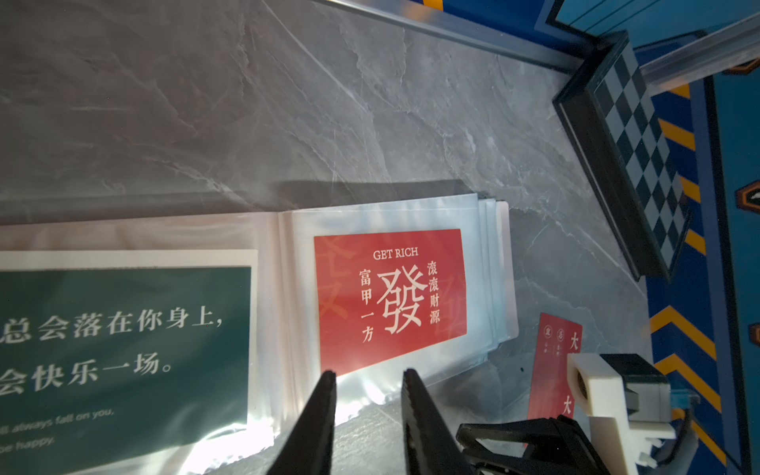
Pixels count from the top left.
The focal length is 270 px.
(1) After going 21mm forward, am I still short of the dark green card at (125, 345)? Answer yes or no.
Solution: Yes.
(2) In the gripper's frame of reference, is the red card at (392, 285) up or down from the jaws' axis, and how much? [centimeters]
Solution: Down 4.3cm.
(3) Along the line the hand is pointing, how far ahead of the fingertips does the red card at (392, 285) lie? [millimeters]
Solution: 110mm.
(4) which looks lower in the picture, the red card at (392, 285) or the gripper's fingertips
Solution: The gripper's fingertips.
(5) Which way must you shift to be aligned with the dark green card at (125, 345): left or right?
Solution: Left.
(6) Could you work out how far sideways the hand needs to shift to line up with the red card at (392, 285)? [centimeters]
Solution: Right 1.6cm.
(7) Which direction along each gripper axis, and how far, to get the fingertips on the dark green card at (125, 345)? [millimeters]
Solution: Left 131mm, down 25mm, forward 38mm.
